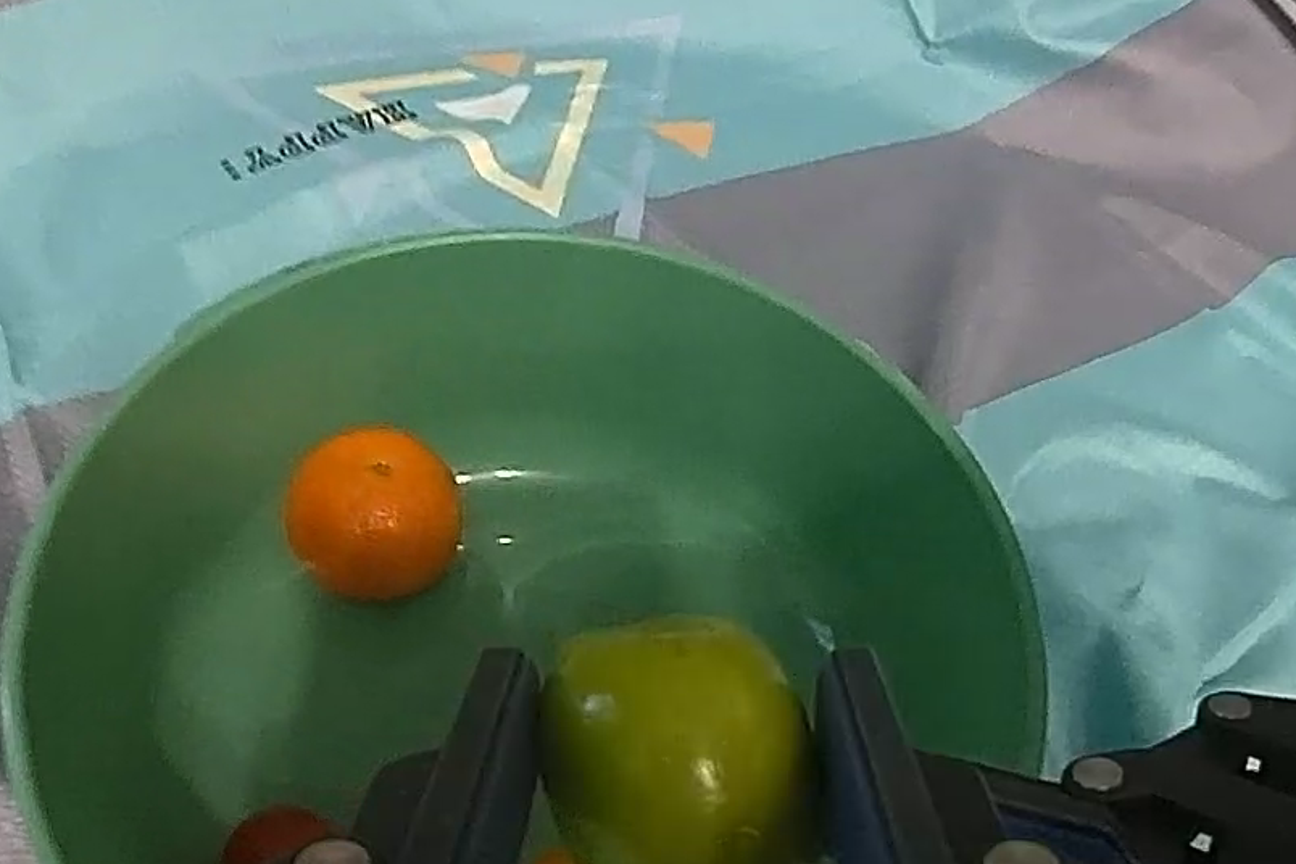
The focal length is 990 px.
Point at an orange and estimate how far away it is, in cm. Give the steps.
Location: (368, 502)
Edge pixels: (371, 426), (371, 600)
Span in the image = 600 - 426 = 174 px
True span ≈ 4.4 cm
Distance = focal length * true span / span in the image = 990 * 4.4 / 174 = 25.0 cm
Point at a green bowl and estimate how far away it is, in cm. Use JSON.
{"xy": [655, 436], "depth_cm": 26.8}
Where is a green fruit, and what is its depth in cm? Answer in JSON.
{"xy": [672, 727], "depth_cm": 10.4}
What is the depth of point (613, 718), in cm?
10.6
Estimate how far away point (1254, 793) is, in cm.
10.9
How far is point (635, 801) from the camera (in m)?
0.102
